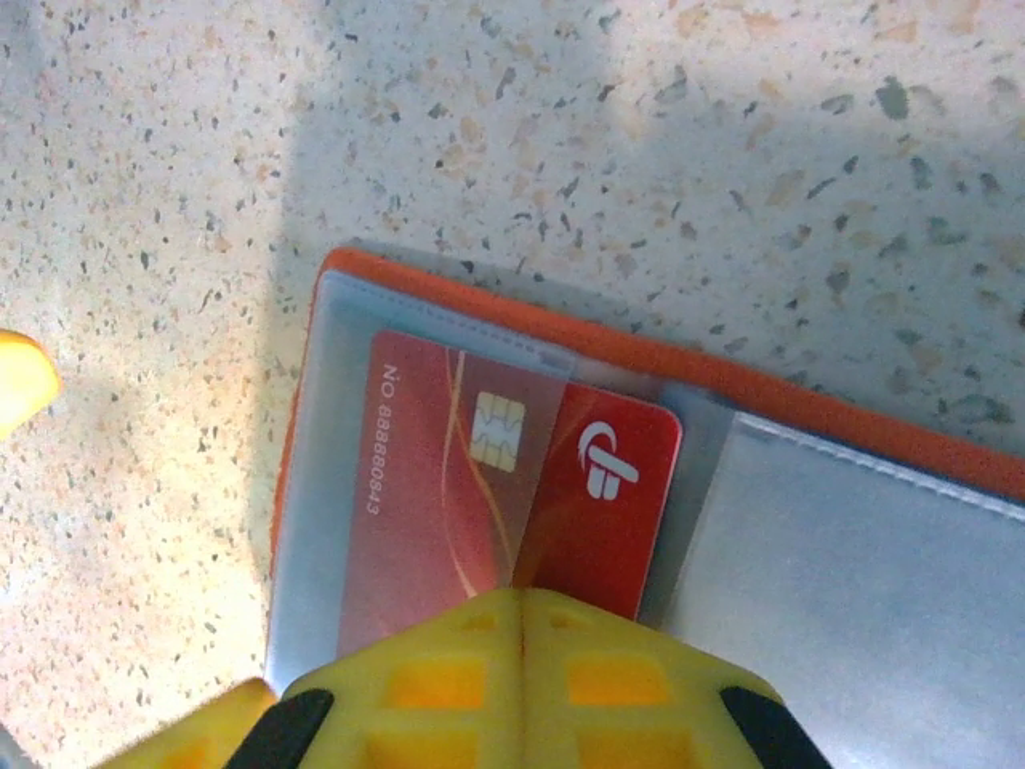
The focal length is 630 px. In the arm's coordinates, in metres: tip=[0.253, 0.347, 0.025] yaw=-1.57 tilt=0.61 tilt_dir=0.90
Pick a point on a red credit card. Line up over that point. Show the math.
Red credit card: at (596, 513)
Where the gripper would land: (564, 589)
Error right in the image ≈ 0.011 m
Error up in the image ≈ 0.018 m
Image right, in the arm's axes = (cos(yaw), sin(yaw)) = (cos(-1.57), sin(-1.57)) = (0.001, -1.000)
Image up, in the arm's axes = (-sin(yaw), cos(yaw)) = (1.000, 0.001)
Move = error right × image right + error up × image up = 0.011 × (0.001, -1.000) + 0.018 × (1.000, 0.001) = (0.018, -0.011) m
Target = tip + move = (0.253, 0.347) + (0.018, -0.011) = (0.271, 0.336) m
Distance to move = √(0.018² + (-0.011)²) = 0.021 m
Lined up before the move (within 0.02 m)? 0.021 ≥ 0.02, so no
